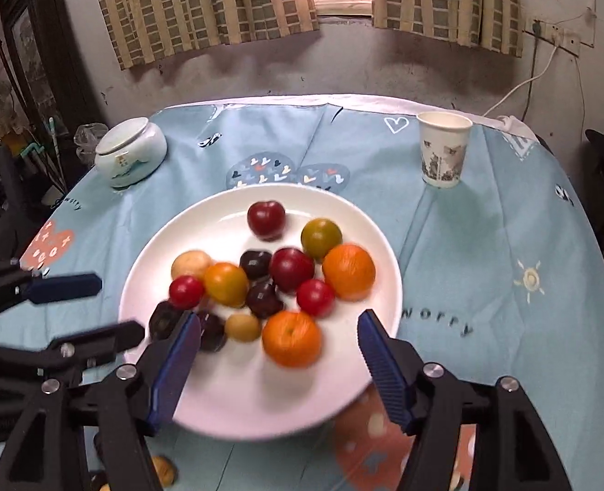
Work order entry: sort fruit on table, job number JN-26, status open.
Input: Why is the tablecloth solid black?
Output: It isn't; it's light blue with printed designs.
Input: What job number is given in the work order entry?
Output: The job number is JN-26.
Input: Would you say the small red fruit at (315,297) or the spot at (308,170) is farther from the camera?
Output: Measured from the camera, the farther of the small red fruit at (315,297) and the spot at (308,170) is the spot at (308,170).
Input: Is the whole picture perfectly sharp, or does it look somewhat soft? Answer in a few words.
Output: Somewhat soft
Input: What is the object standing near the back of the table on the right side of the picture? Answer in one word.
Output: Cup
